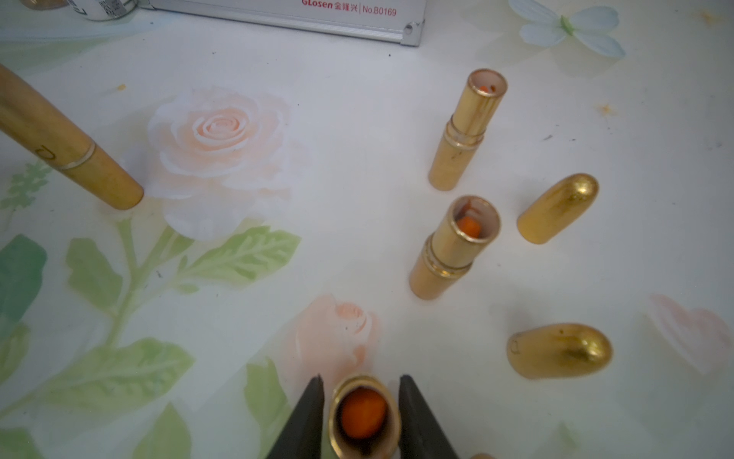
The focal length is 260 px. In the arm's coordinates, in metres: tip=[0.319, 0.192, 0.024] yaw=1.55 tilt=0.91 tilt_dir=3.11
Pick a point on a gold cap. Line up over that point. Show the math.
Gold cap: pixel (562, 204)
Spot straight below the gripper: (362, 386)
Error right in the image: about 0.095 m
Error up in the image: about 0.072 m
Image right, in the arm's axes = (cos(yaw), sin(yaw)) = (cos(1.55), sin(1.55)) = (0.021, 1.000)
Image up, in the arm's axes = (-sin(yaw), cos(yaw)) = (-1.000, 0.021)
Move = error right * image right + error up * image up = 0.095 * (0.021, 1.000) + 0.072 * (-1.000, 0.021) = (-0.070, 0.097) m
New position = tip + move = (0.319, 0.192) + (-0.070, 0.097) = (0.249, 0.289) m
Length of the move = sqrt((-0.070)^2 + 0.097^2) = 0.120 m
Lined up already (within 0.02 m)? 0.120 >= 0.02, so no
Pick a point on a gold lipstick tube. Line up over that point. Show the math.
Gold lipstick tube: pixel (485, 88)
Spot straight below the gripper: (362, 386)
Error right in the image: about 0.052 m
Error up in the image: about 0.104 m
Image right, in the arm's axes = (cos(yaw), sin(yaw)) = (cos(1.55), sin(1.55)) = (0.021, 1.000)
Image up, in the arm's axes = (-sin(yaw), cos(yaw)) = (-1.000, 0.021)
Move = error right * image right + error up * image up = 0.052 * (0.021, 1.000) + 0.104 * (-1.000, 0.021) = (-0.103, 0.054) m
New position = tip + move = (0.319, 0.192) + (-0.103, 0.054) = (0.216, 0.246) m
Length of the move = sqrt((-0.103)^2 + 0.054^2) = 0.116 m
Lined up already (within 0.02 m)? 0.116 >= 0.02, so no
